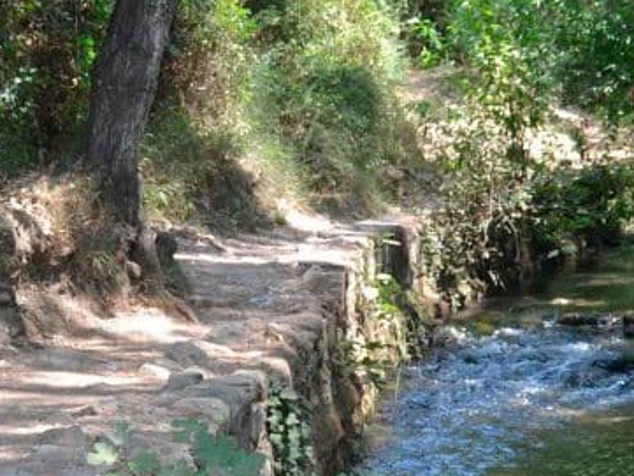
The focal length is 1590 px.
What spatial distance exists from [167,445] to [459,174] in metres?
11.7

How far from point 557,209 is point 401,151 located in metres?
1.91

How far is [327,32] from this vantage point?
19.0 meters

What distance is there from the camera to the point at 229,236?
14504mm

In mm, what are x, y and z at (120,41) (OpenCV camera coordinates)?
(-1368, -1367, 11058)

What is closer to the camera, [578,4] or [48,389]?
[48,389]

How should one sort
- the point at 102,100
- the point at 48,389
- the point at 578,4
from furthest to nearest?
the point at 578,4 > the point at 102,100 > the point at 48,389

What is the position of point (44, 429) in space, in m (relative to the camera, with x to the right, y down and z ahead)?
(-1.34, 0.94, 7.72)

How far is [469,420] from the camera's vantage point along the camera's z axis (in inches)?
496

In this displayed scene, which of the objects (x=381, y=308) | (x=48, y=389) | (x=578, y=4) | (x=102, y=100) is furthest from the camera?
(x=578, y=4)

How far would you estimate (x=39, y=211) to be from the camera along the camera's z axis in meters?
10.2

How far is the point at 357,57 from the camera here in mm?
19464

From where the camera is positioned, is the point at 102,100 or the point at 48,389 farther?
the point at 102,100

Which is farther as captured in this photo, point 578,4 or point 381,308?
point 578,4

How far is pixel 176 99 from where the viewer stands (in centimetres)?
1507

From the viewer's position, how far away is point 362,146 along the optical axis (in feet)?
59.1

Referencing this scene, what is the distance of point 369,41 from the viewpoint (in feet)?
64.8

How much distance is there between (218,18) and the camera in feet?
50.2

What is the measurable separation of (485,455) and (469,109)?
7369mm

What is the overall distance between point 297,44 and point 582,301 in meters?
4.30

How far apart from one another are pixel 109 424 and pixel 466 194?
11051 mm

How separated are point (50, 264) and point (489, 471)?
11.0 ft

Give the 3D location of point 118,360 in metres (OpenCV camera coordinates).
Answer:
(-1.19, 0.74, 9.49)
